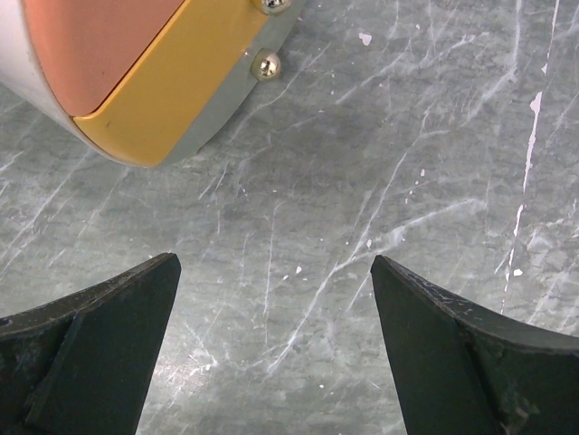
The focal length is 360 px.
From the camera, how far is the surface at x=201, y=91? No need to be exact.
20 cm
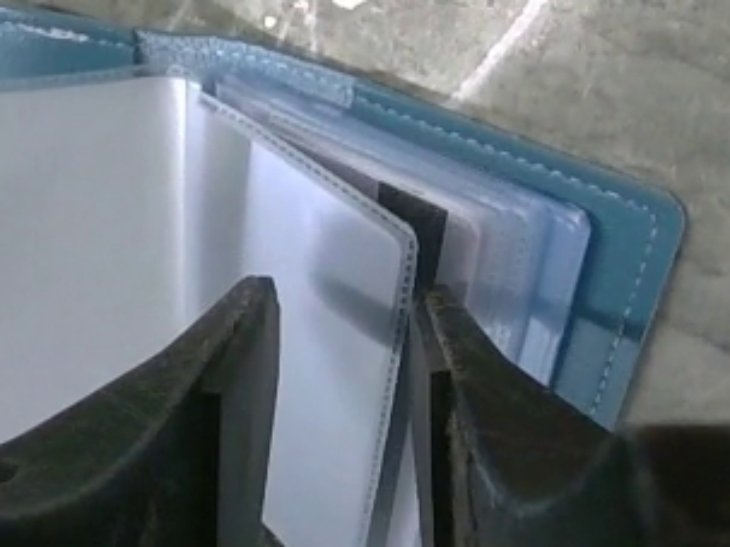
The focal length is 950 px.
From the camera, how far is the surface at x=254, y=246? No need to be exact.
17 cm
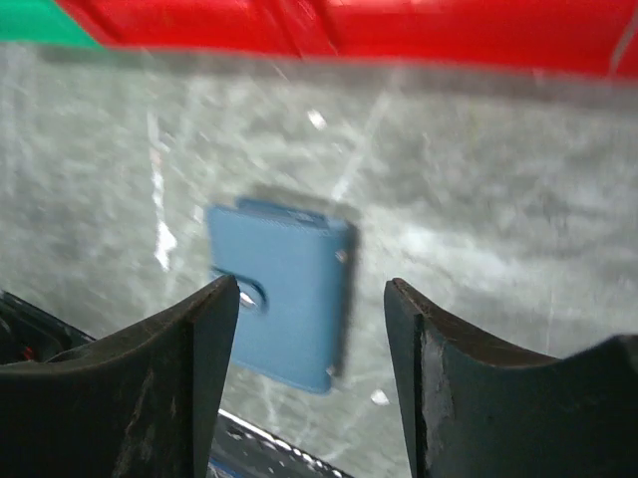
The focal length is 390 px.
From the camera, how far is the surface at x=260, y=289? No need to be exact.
22 cm
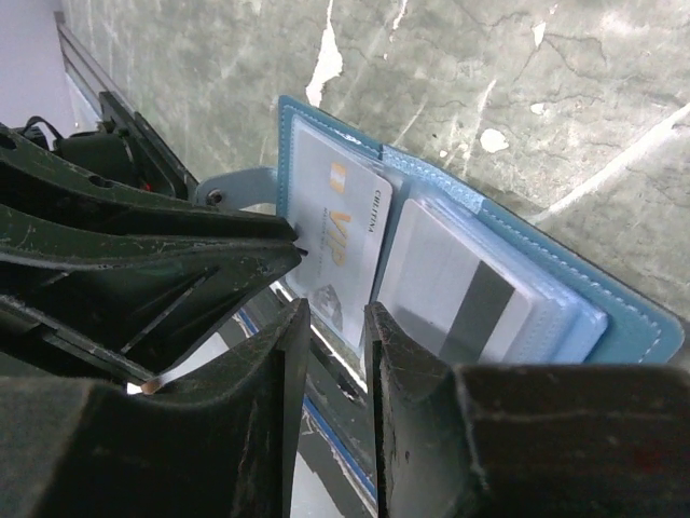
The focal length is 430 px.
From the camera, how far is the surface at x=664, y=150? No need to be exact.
9 cm
